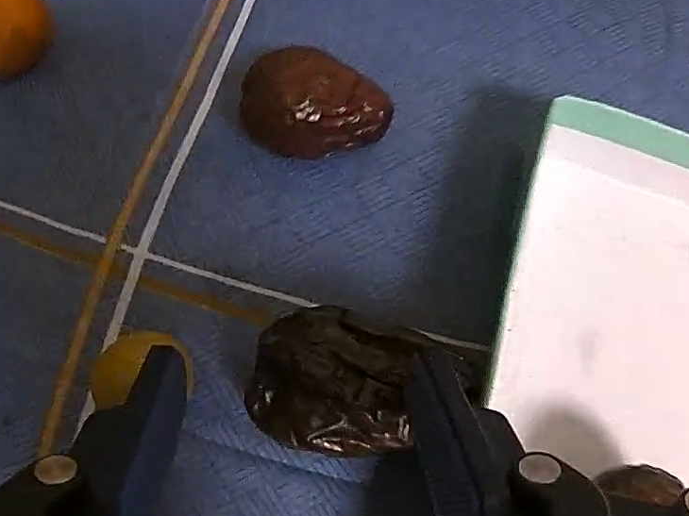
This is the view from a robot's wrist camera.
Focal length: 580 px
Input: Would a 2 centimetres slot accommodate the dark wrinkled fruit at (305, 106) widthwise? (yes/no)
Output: no
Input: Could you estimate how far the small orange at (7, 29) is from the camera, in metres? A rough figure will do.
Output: 0.18 metres
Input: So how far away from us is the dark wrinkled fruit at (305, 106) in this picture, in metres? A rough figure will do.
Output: 0.16 metres
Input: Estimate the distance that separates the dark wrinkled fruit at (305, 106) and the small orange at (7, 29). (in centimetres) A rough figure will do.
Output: 11 centimetres
